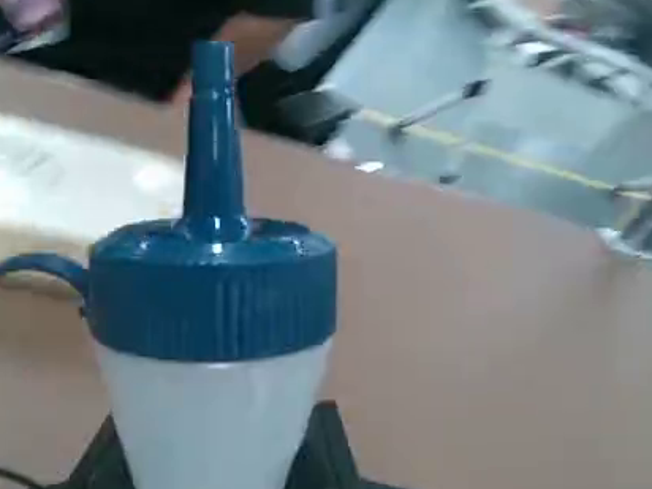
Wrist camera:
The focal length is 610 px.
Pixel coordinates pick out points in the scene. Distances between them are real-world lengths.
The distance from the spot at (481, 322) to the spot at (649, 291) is 35.1 centimeters.
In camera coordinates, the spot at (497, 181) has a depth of 305.5 centimeters.
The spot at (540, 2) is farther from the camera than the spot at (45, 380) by 204.3 centimeters.
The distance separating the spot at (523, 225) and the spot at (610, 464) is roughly 37.3 centimeters.
